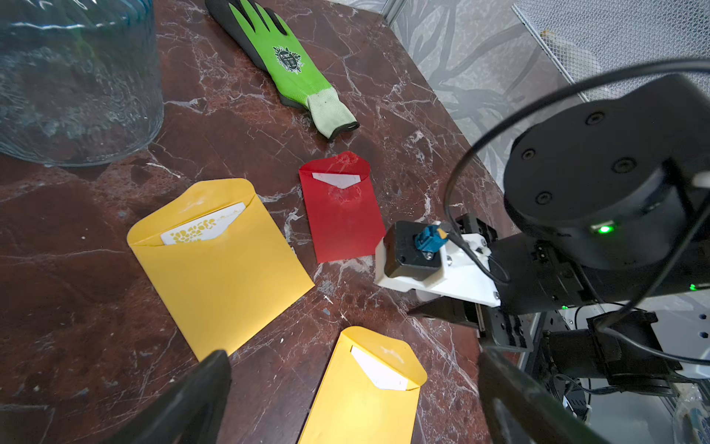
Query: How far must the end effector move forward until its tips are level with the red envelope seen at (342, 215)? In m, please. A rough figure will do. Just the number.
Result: 0.22
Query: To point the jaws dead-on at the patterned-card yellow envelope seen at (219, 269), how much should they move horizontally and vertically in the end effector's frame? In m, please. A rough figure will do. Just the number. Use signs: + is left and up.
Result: [0.12, -0.05]
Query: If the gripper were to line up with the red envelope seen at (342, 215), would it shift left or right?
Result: left
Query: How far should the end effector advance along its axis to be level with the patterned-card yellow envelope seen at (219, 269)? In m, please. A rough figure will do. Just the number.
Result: 0.11
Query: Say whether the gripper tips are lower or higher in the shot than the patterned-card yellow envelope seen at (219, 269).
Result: lower
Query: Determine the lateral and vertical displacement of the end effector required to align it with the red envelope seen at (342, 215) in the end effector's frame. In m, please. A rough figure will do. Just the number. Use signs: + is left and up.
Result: [0.01, -0.05]
